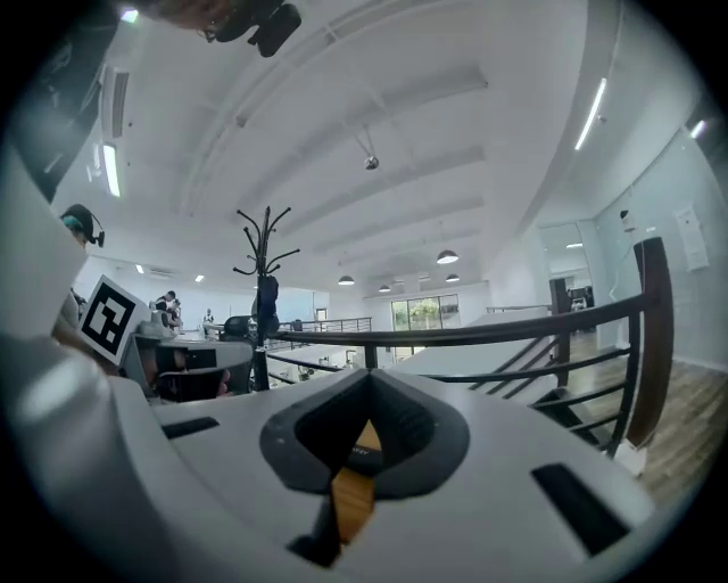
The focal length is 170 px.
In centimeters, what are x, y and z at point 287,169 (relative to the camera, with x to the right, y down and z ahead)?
(-143.4, -212.7, 257.0)

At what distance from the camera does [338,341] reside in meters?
0.986

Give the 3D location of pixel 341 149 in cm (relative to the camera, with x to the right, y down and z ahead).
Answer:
(-41.0, -224.4, 234.8)

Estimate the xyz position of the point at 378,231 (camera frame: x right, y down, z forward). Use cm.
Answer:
(32.4, -160.7, 481.7)

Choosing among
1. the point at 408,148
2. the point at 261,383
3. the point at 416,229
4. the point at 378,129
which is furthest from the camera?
the point at 416,229

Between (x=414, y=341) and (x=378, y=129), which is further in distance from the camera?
(x=378, y=129)

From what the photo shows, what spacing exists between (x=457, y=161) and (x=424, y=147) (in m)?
0.734

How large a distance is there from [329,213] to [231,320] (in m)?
3.402

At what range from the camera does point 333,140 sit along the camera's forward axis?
216.3 centimetres

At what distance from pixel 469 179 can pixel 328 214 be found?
3.295 meters

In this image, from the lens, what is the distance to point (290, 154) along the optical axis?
7.520ft

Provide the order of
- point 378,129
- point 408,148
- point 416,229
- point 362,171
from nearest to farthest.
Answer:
1. point 378,129
2. point 408,148
3. point 362,171
4. point 416,229

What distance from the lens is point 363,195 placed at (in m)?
3.482

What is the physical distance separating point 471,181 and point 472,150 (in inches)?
30.44

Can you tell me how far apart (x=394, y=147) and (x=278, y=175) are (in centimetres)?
214.6

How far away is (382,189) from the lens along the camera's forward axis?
3.328m

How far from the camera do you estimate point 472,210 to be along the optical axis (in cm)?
374.8

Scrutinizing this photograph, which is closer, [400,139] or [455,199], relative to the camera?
[400,139]

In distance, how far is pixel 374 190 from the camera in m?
3.360

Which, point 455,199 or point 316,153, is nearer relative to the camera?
point 316,153

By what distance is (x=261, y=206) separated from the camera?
3356mm

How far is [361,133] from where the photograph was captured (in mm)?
2086

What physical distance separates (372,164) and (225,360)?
2.369m
